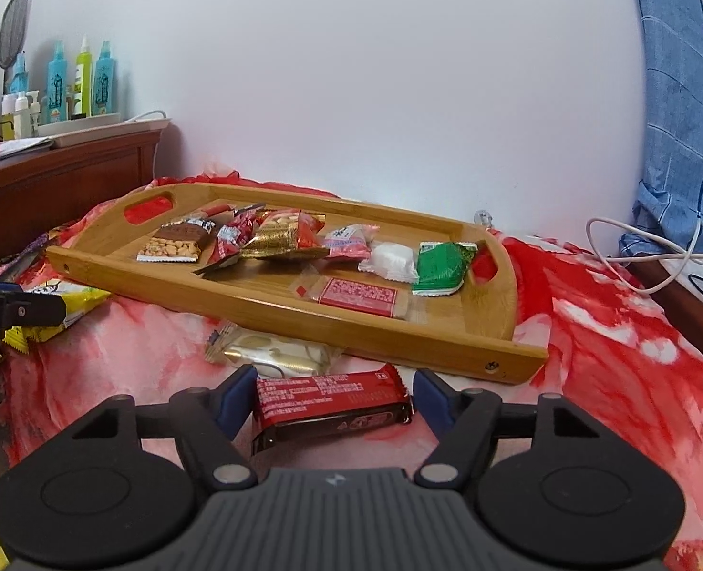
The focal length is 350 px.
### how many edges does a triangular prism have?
A triangular prism has nine edges.

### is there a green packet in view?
Yes, there's a green packet near the right end of the tray.

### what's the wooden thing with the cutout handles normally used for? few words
carrying and serving food

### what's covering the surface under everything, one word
Cloth

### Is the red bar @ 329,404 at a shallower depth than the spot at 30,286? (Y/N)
Y

